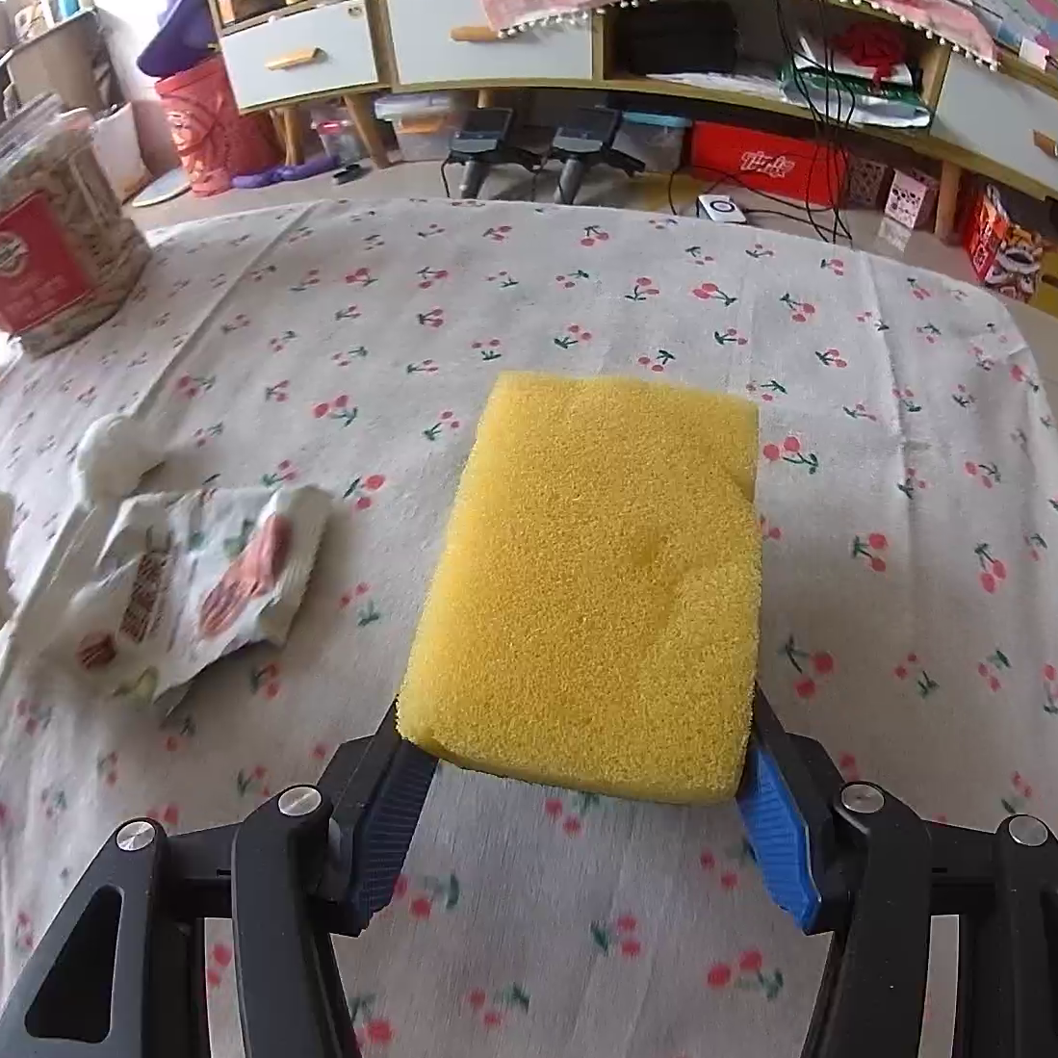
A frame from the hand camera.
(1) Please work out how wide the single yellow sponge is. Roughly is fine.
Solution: 57 millimeters
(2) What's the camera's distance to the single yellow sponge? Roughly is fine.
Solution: 100 millimeters
